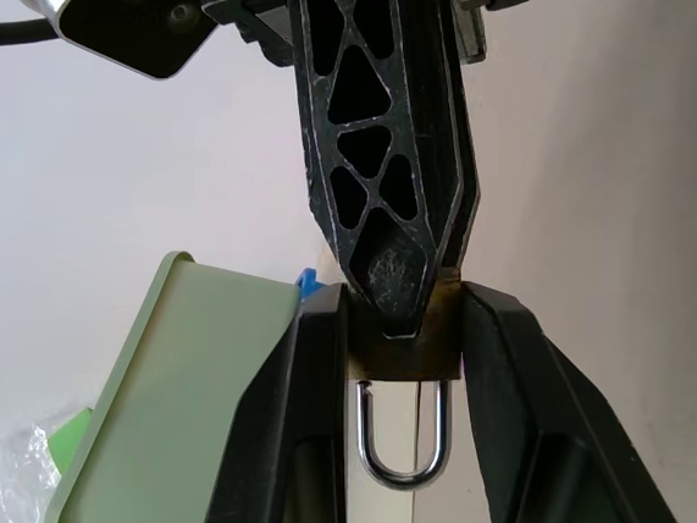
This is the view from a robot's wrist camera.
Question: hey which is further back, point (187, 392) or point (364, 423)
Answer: Point (187, 392)

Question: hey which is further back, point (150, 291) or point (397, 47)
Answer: Point (150, 291)

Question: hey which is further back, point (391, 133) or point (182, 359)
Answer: Point (182, 359)

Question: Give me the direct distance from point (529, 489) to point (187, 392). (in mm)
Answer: Approx. 438 mm

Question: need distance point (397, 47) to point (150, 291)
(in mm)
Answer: Approx. 458 mm

